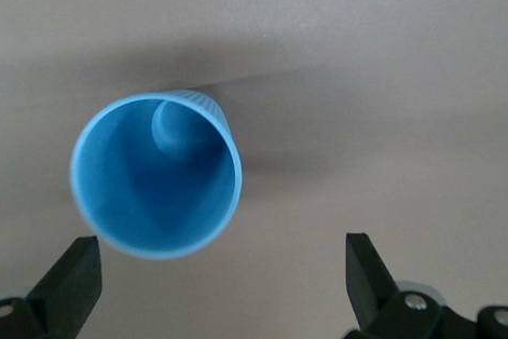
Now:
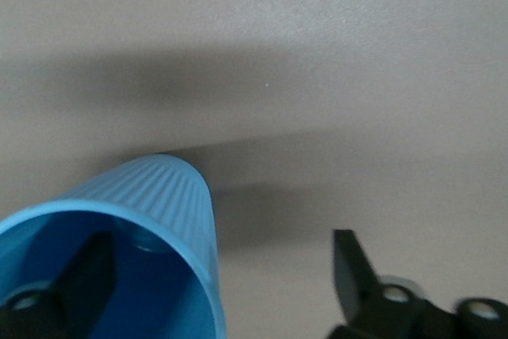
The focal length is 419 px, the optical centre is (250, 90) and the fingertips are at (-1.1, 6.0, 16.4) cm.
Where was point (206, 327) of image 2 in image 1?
[229, 183]
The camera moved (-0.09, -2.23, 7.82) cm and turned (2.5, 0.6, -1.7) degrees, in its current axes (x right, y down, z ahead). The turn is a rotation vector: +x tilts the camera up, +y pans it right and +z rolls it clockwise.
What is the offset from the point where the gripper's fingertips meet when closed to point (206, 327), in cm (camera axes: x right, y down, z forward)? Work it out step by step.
In image 1: (229, 183)
Lens distortion: small
Without the rotation = (229, 183) rotated by (-2.5, -0.6, 1.7) degrees = (221, 202)
Parallax in y = 202 - 327 = -125 px
Pixels from centre = 202 - 90 = 112 px
Depth = (focal length × move down - pixels from centre × move ahead) / parallax = (419 × (-2.23) - 112 × 7.82) / (-125) = (-934.37 - 875.84) / (-125) = -1810.21 / (-125) = 14.5 cm
Right of the camera = (x - centre x) × depth / focal length = (206 - 250) × 14.5 / 419 = -1.5 cm
Down from the camera = (y - centre y) × depth / focal length = (327 - 90) × 14.5 / 419 = 8.2 cm
Offset = (right, down, depth) - fingertips = (-1.5, 8.2, 14.5) - (-1.1, 6.0, 16.4) = (-0.4, 2.2, -1.9) cm
Is that point where the fingertips would close? no
